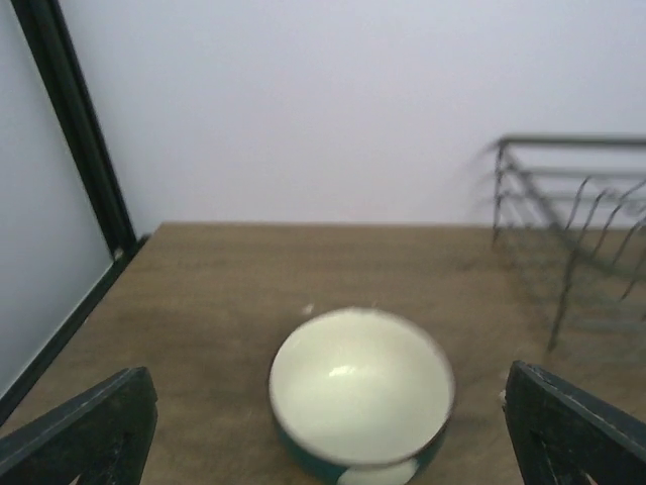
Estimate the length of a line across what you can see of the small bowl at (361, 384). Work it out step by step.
True size ≈ 10.5 cm
Edge pixels: (270, 396), (453, 396)
Size in pixels = 453 - 270 = 183 px
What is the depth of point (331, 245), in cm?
47.4
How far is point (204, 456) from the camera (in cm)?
26.3
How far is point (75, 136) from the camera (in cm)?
44.0
